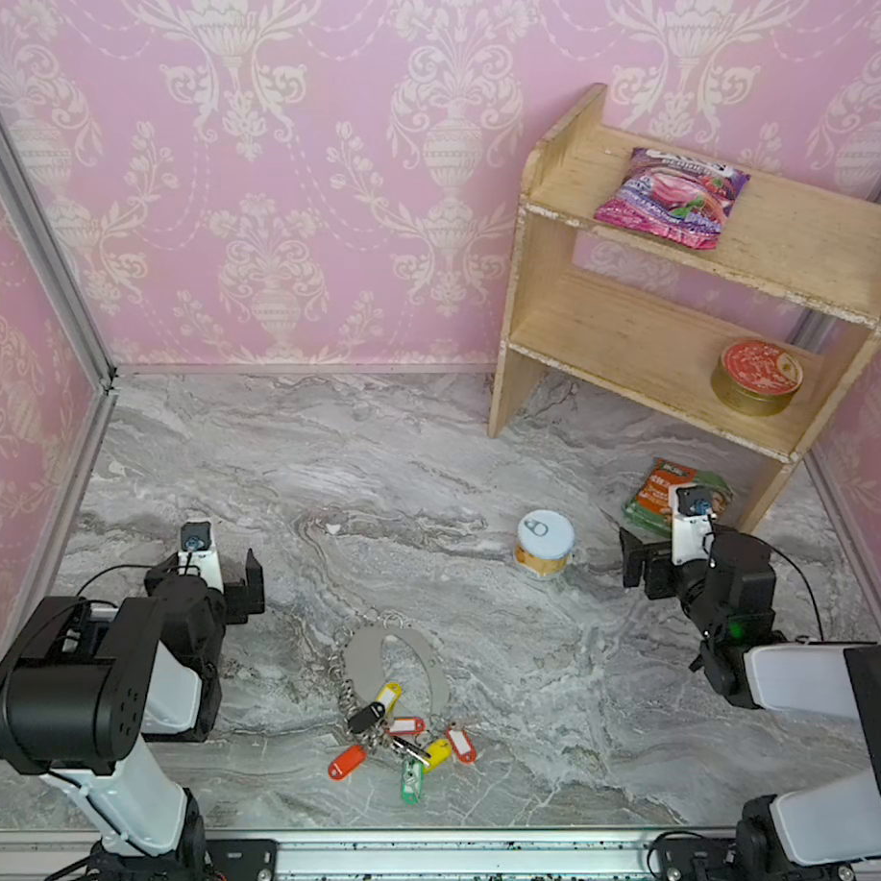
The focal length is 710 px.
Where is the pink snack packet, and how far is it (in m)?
(685, 201), 0.758 m
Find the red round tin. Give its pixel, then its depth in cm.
(751, 378), 87.6 cm
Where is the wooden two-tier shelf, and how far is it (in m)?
(757, 386), 0.866 m
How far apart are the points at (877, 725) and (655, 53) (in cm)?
76.9
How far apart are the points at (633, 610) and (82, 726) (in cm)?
70.3
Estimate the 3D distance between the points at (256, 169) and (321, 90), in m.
0.149
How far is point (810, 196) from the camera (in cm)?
81.9
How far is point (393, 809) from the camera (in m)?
0.796
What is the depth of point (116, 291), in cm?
115.2
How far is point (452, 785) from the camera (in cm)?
80.9
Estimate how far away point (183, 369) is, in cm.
126.4
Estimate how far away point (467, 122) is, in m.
0.940
